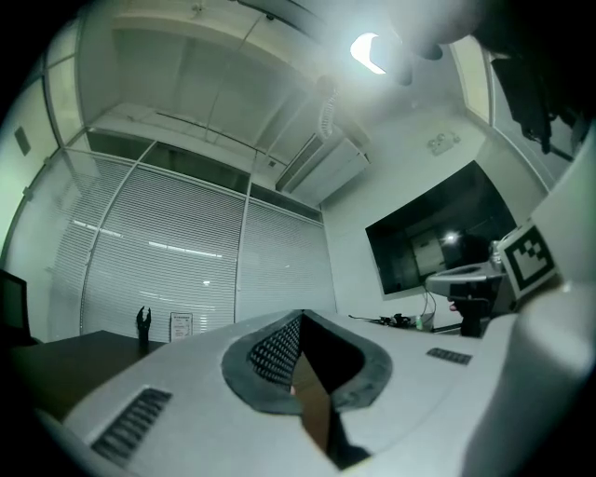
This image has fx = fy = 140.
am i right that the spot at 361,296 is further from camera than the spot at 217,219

Yes

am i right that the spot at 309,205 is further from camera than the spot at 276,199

Yes

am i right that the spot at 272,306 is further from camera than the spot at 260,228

No

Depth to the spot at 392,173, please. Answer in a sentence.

The photo places the spot at 392,173 at a depth of 5.1 feet.

